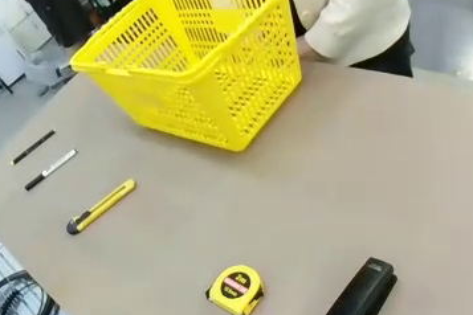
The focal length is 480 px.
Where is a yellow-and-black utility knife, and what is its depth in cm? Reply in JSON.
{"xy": [101, 208], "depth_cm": 81.3}
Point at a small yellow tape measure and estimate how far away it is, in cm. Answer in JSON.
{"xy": [236, 290], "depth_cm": 56.6}
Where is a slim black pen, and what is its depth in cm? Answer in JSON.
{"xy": [35, 146], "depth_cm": 109.6}
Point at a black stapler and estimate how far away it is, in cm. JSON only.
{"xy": [357, 306], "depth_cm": 46.1}
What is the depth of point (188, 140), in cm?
83.3
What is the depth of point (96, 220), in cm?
81.4
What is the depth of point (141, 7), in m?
0.872
